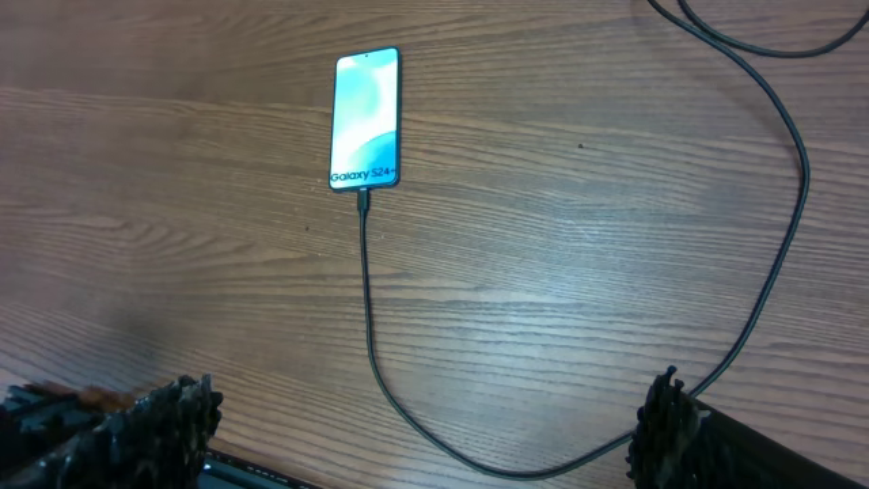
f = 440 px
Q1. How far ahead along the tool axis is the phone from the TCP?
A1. Ignoring sideways offset, the phone is ahead of the fingertips along the gripper's pointing direction by 40.3 cm.

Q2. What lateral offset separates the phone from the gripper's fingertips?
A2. Relative to the jaws, the side-to-side position of the phone is 7.0 cm left.

